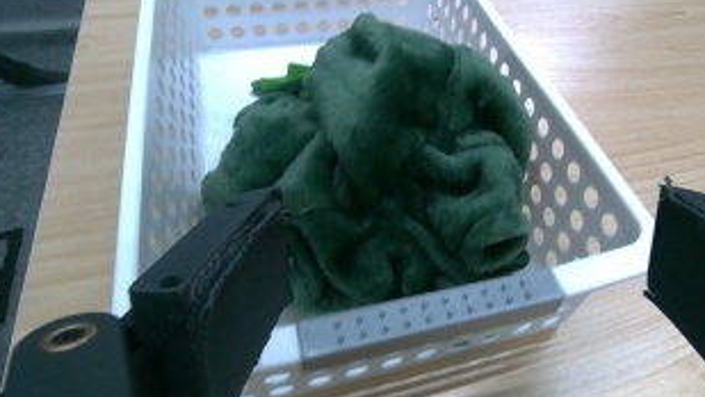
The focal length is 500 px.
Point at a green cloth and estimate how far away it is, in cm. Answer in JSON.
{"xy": [386, 138], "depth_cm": 18.2}
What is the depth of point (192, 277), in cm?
6.6
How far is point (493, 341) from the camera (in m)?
0.211
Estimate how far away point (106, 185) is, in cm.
25.2
